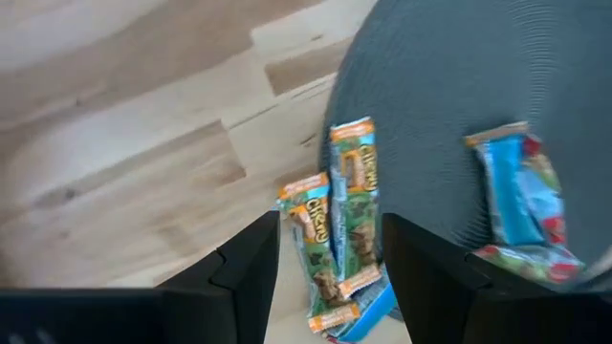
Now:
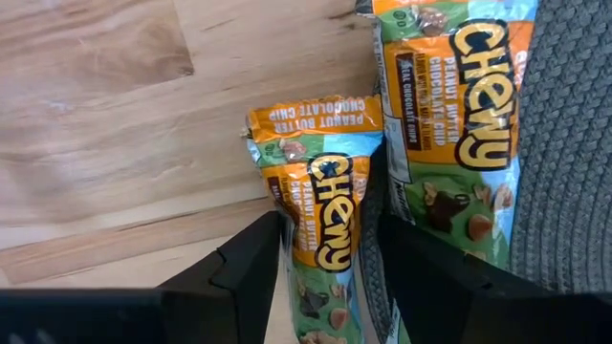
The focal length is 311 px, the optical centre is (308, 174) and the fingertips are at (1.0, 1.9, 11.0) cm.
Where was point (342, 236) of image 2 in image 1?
[323, 228]
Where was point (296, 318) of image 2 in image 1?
[310, 268]
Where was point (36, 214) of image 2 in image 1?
[173, 254]
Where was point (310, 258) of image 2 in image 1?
[312, 240]
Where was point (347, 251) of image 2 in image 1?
[326, 233]
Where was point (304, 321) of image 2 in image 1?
[313, 268]
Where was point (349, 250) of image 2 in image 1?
[326, 233]
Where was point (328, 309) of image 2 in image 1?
[323, 258]
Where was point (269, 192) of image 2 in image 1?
[290, 219]
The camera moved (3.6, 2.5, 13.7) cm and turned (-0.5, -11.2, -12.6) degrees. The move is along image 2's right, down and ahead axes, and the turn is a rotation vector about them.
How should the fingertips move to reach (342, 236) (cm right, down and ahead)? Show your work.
Match in image 1: (323, 228)
Lens distortion: small, but the shift is too small to rely on once the turn is undone
Depth ≈ 9.1 cm
Right of the camera = (x - centre x) * depth / focal length = (342 - 308) * 9.1 / 311 = 1.0 cm
Down from the camera = (y - centre y) * depth / focal length = (236 - 174) * 9.1 / 311 = 1.8 cm
Offset = (right, down, depth) - fingertips = (1.0, 1.8, 9.1) - (1.0, 1.9, 11.0) = (0.0, -0.1, -1.9) cm
Would the fingertips close on that exact spot? yes
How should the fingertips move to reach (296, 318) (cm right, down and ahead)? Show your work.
Match in image 1: (310, 268)
Lens distortion: small
Corrected for the turn = (310, 268) rotated by (0.5, 11.2, 12.6) degrees = (350, 271)
Parallax in x = 350 - 296 = 54 px
Pixels from centre = 350 - 308 = 42 px
Depth = (focal length * move right - pixels from centre * move ahead) / parallax = (311 * 3.6 - 42 * 13.7) / 54 = (1119.6 - 575.4) / 54 = 544.2 / 54 = 10.1 cm
Right of the camera = (x - centre x) * depth / focal length = (296 - 308) * 10.1 / 311 = -0.4 cm
Down from the camera = (y - centre y) * depth / focal length = (318 - 174) * 10.1 / 311 = 4.7 cm
Offset = (right, down, depth) - fingertips = (-0.4, 4.7, 10.1) - (1.0, 1.9, 11.0) = (-1.4, 2.8, -0.9) cm
Would the fingertips close on that exact spot? no
